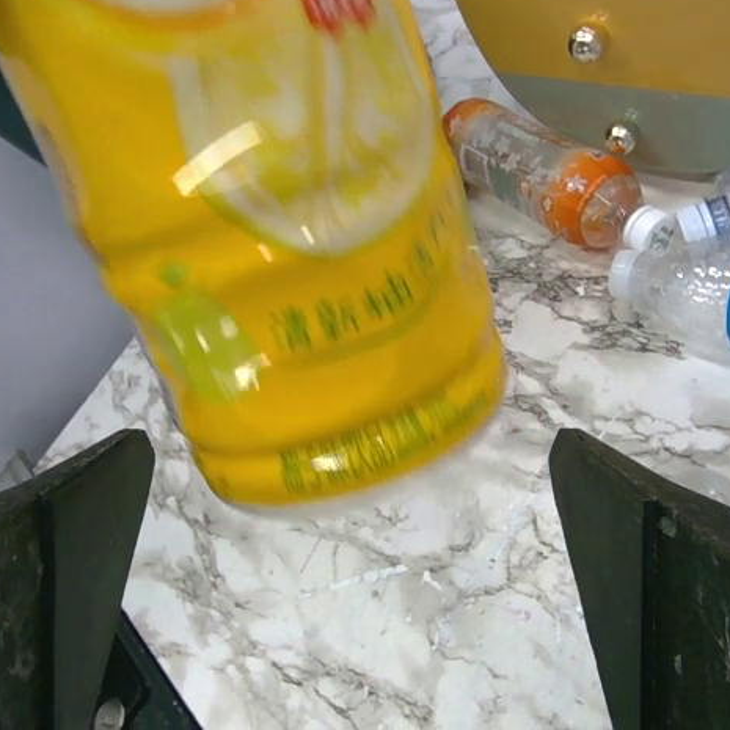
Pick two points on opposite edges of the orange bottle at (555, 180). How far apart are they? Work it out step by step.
Actual size ≈ 5.7 cm
Opposite edges: (537, 222), (572, 143)
Size in the image = √((572 − 537)² + (222 − 143)²) = 86 px
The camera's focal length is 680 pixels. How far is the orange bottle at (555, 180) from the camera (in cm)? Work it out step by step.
Distance = focal length × actual size / size in the image = 680 × 5.7 / 86 = 45.1 cm
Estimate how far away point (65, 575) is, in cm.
10.7
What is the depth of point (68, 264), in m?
0.744
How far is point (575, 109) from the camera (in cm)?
47.2
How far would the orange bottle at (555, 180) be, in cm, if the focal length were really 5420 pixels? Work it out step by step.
Distance = focal length × actual size / size in the image = 5420 × 5.7 / 86 = 359.2 cm
